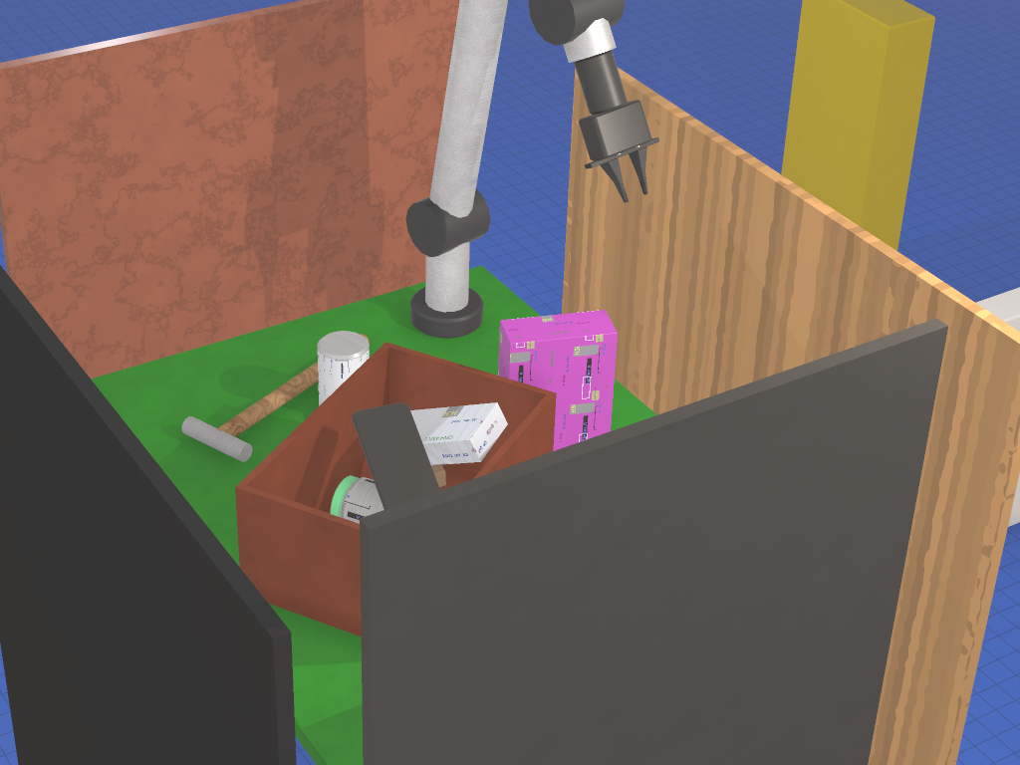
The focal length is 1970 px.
**Question:** Does the point at (932,69) or the phone at pixel (394,453) sit farther from the camera?
[A] the phone at pixel (394,453) [B] the point at (932,69)
**Answer:** B

**Question:** Tell me how far into the scene the box at pixel (459,431) sits, measured from the camera.
[A] 507 cm [B] 129 cm [C] 256 cm [D] 65 cm
**Answer:** C

**Question:** At what distance from the camera does the hammer at pixel (249,417) appear?
[A] 520 cm [B] 281 cm
**Answer:** B

